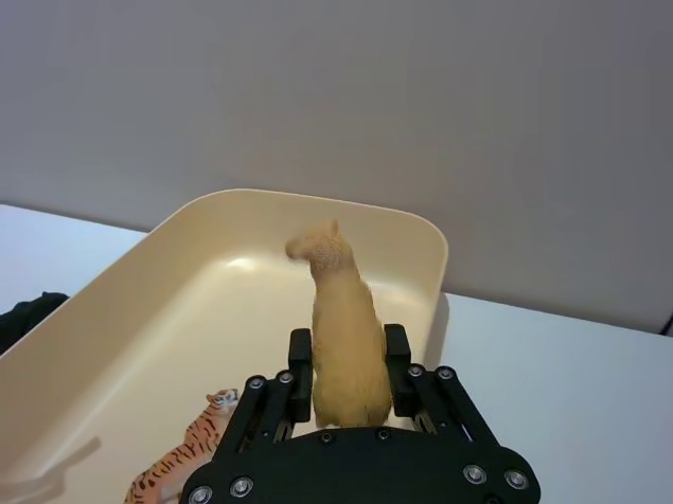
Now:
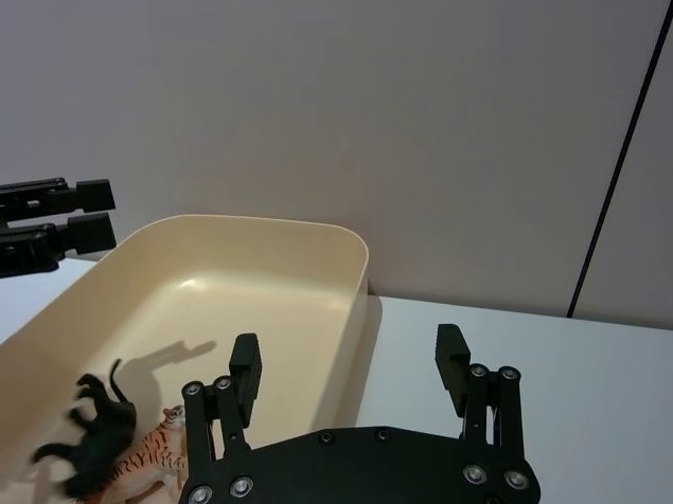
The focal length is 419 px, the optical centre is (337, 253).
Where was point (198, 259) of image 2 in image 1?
[250, 238]
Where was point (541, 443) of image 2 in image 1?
[640, 479]
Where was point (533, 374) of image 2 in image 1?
[625, 396]
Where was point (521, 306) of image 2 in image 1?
[607, 317]
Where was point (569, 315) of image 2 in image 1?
[664, 331]
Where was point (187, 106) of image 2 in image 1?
[257, 68]
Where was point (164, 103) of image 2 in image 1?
[233, 63]
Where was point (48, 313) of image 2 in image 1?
[97, 286]
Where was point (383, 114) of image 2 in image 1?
[485, 89]
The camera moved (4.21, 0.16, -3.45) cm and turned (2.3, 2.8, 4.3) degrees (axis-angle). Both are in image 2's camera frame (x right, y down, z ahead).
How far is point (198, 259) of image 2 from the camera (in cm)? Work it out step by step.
Match in image 1: (250, 238)
Lens distortion: small
With the camera's turn undone = (250, 238) rotated by (-2.3, -2.8, -4.3) degrees = (228, 262)
Shift in x = 228 − 198 = 30 px
Pixels from centre = 228 − 337 = -109 px
Depth = (focal length × move right − pixels from centre × move ahead) ÷ shift = (419 × 4.21 − (-109) × (-3.45)) ÷ 30 = (1763.99 − 376.05) ÷ 30 = 1387.94 ÷ 30 = 46.3 cm
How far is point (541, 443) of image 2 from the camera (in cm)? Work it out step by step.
Match in image 1: (640, 479)
Lens distortion: small
With the camera's turn undone = (640, 479) rotated by (-2.3, -2.8, -4.3) degrees = (632, 470)
Shift in x = 632 − 541 = 91 px
Pixels from centre = 632 − 337 = 295 px
Depth = (focal length × move right − pixels from centre × move ahead) ÷ shift = (419 × 4.21 − 295 × (-3.45)) ÷ 91 = (1763.99 − (-1017.75)) ÷ 91 = 2781.74 ÷ 91 = 30.6 cm
